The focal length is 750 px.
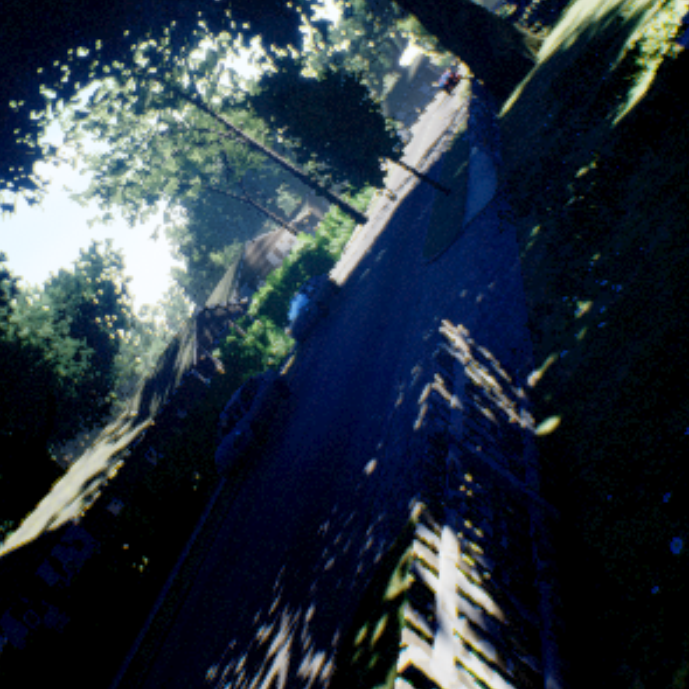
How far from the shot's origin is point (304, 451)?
18.9 m

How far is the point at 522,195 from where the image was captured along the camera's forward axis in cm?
1643

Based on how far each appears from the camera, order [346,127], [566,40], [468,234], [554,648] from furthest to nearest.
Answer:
[566,40] → [346,127] → [468,234] → [554,648]

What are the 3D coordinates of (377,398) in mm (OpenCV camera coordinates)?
(553, 960, 15876)

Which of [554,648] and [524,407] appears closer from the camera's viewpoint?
[554,648]

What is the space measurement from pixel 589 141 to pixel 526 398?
297 inches

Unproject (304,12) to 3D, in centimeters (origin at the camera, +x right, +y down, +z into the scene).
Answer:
(-180, -1645, 3522)

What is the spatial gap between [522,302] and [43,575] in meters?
37.6

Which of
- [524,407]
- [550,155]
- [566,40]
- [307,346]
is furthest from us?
[307,346]

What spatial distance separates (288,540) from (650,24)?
12.8m

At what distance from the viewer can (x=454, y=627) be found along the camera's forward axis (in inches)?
210

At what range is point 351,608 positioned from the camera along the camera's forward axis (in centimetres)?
998

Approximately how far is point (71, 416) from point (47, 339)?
13.1 m

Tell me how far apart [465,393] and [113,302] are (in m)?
53.0

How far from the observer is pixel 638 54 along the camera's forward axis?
15233 millimetres

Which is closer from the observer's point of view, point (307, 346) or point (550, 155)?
point (550, 155)

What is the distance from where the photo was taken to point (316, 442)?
60.2ft

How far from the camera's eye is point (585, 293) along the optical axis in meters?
9.95

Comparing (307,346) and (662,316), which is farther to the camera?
(307,346)

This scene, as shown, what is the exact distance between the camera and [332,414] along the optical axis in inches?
740

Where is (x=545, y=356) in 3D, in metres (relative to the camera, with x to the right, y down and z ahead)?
(2.32, 0.04, 9.78)

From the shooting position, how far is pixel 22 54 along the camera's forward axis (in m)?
27.6

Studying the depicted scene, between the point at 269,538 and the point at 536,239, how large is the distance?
7937 millimetres
